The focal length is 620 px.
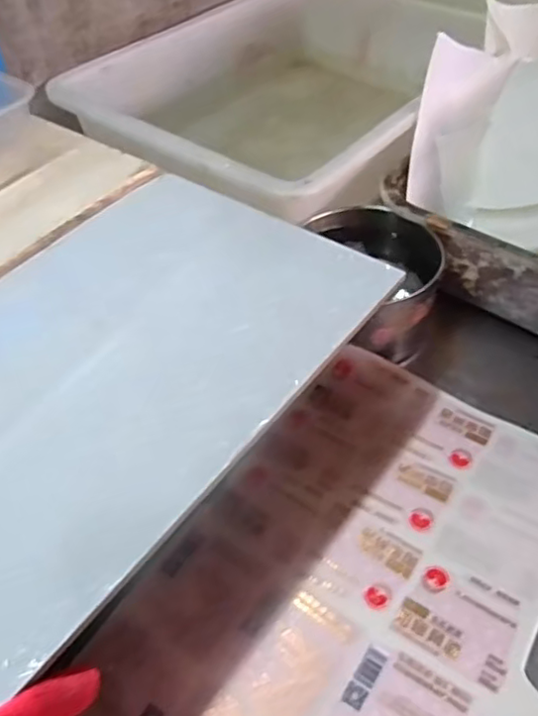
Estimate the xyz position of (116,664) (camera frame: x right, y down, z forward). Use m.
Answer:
(-0.098, 0.197, 0.401)

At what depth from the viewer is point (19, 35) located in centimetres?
63.6

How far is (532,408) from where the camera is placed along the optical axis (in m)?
0.523

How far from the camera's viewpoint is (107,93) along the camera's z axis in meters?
0.691

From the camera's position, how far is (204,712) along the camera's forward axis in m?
0.385

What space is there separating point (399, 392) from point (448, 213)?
0.711 ft

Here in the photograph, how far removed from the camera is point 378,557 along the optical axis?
1.438 ft

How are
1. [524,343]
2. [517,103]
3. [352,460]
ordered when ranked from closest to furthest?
[352,460], [524,343], [517,103]

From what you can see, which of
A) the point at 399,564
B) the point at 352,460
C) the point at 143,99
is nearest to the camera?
the point at 399,564

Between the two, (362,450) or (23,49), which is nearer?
(362,450)

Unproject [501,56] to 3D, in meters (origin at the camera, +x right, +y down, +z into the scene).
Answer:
(0.249, -0.322, 0.662)

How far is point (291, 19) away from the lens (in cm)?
88.9

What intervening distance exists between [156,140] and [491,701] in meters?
0.539

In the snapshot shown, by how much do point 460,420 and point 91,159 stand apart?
0.394 meters

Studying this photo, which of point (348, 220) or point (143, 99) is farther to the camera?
point (143, 99)

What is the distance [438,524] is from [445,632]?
0.078 meters

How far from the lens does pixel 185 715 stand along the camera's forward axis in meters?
0.385

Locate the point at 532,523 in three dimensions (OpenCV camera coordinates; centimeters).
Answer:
(19.1, 12.0, 44.8)

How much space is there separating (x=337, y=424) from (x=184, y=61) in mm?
525

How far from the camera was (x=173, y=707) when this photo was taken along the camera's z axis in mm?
388

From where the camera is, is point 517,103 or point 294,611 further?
point 517,103

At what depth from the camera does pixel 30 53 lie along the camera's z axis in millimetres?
654

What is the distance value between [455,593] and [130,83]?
623mm
